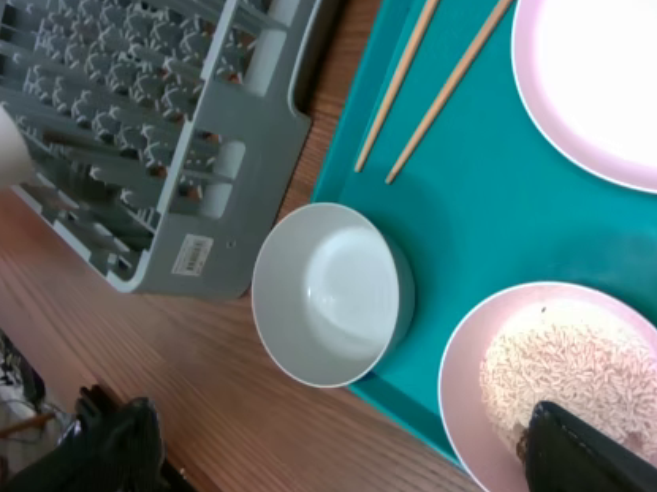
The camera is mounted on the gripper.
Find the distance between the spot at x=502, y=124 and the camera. approximately 0.317 m
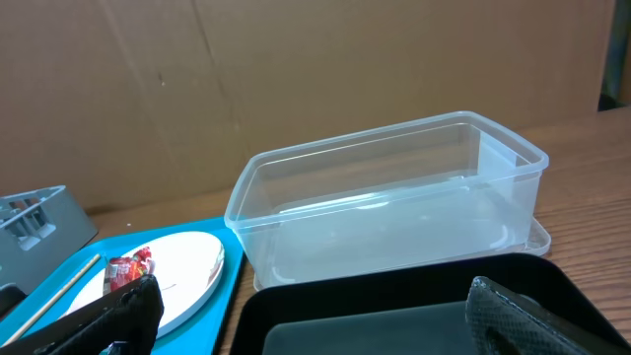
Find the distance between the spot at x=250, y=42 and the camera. approximately 0.540 m
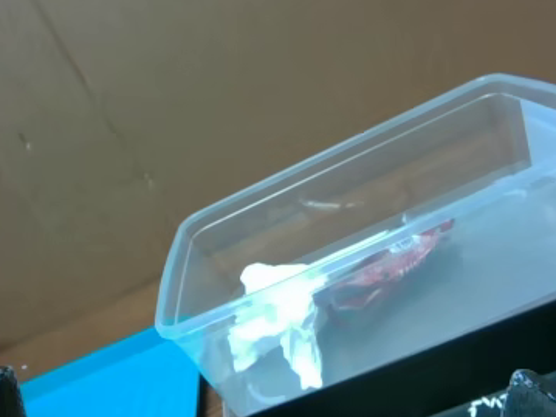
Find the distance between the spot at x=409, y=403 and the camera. approximately 0.298 m
